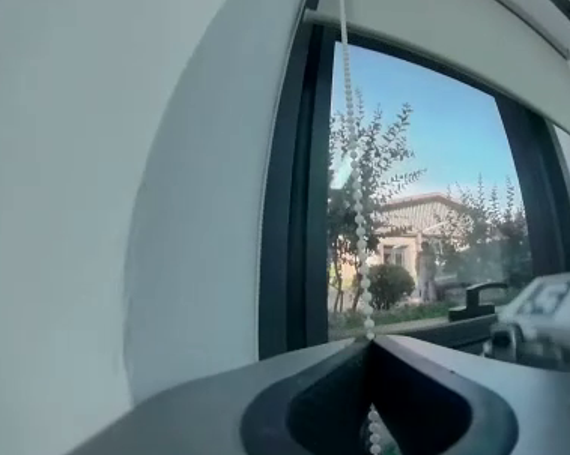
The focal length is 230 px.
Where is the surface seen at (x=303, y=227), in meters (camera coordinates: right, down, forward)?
(0.024, 0.000, 0.317)

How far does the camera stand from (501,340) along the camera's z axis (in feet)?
0.38

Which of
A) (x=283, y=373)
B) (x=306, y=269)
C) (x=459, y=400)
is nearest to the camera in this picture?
(x=459, y=400)

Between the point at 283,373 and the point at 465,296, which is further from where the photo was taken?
the point at 465,296

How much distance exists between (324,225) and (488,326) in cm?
34.8

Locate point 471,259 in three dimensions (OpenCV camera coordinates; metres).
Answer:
(0.385, 0.069, 0.365)

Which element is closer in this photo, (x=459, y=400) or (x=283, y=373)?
(x=459, y=400)

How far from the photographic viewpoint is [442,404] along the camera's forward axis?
0.05 meters

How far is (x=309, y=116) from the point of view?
363 millimetres

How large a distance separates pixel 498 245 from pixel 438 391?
0.55 metres

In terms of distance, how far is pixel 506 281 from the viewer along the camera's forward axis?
13.47 inches

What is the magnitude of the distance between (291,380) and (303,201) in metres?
0.28

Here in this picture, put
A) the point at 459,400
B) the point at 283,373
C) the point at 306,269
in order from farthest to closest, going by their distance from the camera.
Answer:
the point at 306,269
the point at 283,373
the point at 459,400

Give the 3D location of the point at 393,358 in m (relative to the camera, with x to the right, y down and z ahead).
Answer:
(0.038, 0.051, 0.072)

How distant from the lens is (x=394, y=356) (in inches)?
2.81

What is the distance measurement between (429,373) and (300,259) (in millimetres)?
254

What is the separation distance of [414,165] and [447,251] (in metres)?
0.20

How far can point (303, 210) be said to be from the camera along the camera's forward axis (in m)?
0.32

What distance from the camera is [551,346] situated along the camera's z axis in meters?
0.08

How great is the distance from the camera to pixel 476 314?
1.004ft

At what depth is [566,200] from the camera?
0.31 metres

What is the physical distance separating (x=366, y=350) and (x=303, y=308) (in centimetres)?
21.2

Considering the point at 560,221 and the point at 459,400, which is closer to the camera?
the point at 459,400
